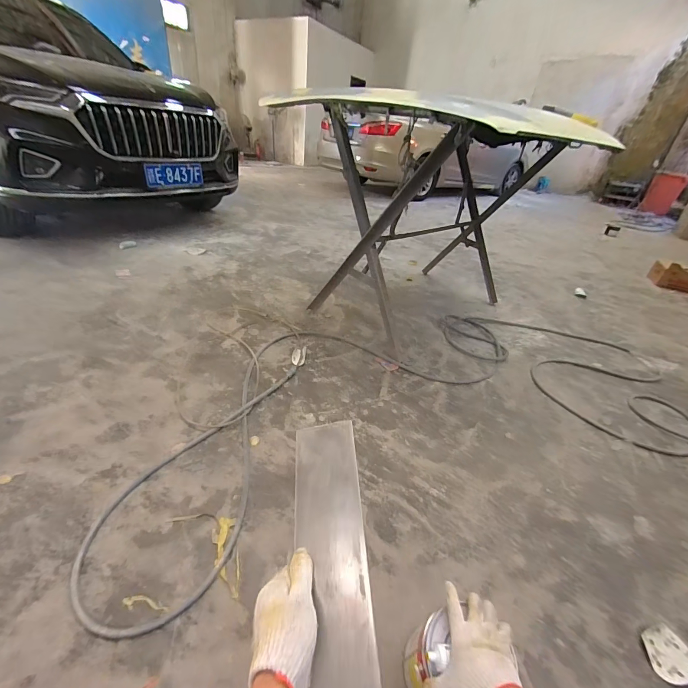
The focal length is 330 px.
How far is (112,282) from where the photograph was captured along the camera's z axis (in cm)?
192.7

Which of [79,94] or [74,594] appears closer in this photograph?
[74,594]

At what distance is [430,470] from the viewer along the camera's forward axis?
1.082 m

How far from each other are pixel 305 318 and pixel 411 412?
2.563 ft

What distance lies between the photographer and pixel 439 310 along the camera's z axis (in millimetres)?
2066

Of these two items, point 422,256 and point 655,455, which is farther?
point 422,256

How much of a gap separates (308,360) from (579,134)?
127.8 centimetres

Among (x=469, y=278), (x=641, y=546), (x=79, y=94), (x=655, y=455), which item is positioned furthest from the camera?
(x=469, y=278)

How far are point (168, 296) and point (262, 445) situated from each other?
3.888ft

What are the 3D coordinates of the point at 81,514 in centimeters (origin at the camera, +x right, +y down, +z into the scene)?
(-67.7, 44.0, 86.1)

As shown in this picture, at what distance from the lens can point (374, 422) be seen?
122.9 centimetres

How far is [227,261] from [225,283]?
38.6 centimetres

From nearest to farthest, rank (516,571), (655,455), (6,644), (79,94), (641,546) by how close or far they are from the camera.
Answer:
1. (6,644)
2. (516,571)
3. (641,546)
4. (655,455)
5. (79,94)

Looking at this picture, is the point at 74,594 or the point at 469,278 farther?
the point at 469,278

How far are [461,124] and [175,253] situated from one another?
2.033m

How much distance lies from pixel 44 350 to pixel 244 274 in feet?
3.649

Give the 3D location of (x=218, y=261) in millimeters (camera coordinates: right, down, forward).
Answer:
(-881, -577, 2345)

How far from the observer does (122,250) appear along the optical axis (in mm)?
2322

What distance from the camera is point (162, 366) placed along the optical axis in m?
1.352

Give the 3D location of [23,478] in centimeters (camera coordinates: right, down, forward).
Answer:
(-87.3, 36.7, 91.0)

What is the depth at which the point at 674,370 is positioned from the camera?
171.2 cm

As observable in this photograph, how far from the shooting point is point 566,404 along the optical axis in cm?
146.6

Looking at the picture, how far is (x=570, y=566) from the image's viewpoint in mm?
872
